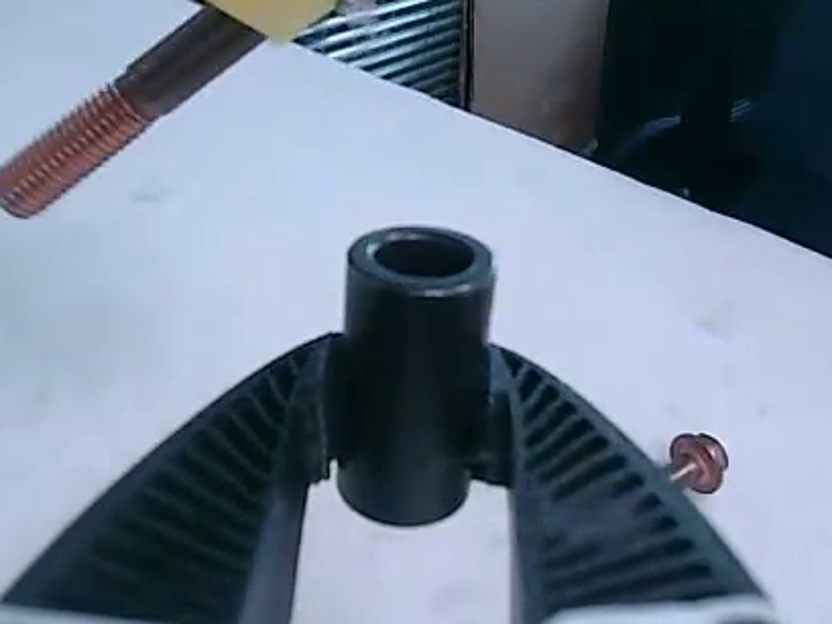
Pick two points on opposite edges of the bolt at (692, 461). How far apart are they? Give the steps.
True span ≈ 1.8 cm
Endpoints: (670, 458), (726, 467)
Apparent span = √((726 − 670)² + (467 − 458)²) = 57 px
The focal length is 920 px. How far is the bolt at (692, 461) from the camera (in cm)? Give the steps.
Distance from the camera = focal length × true span / apparent span = 920 × 1.8 / 57 = 29.1 cm
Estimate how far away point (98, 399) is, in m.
0.30
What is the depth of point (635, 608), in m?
0.08
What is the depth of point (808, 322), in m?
0.41
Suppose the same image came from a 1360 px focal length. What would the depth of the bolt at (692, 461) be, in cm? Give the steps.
Distance from the camera = focal length × true span / apparent span = 1360 × 1.8 / 57 = 42.9 cm
